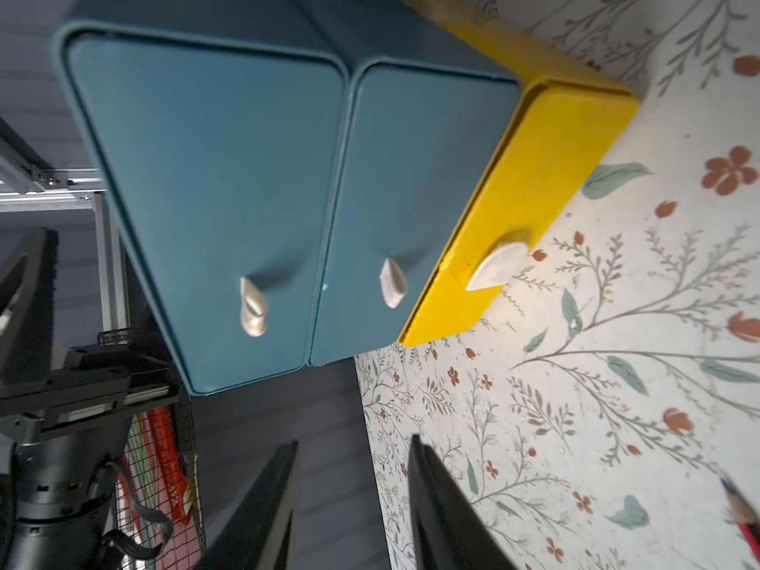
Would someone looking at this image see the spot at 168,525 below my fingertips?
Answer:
Yes
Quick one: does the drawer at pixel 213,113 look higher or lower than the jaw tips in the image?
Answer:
Higher
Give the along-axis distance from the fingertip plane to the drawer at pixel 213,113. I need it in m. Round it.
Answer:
Approximately 0.04 m
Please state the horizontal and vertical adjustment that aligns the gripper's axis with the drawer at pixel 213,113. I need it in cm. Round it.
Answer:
Left by 4 cm, up by 9 cm
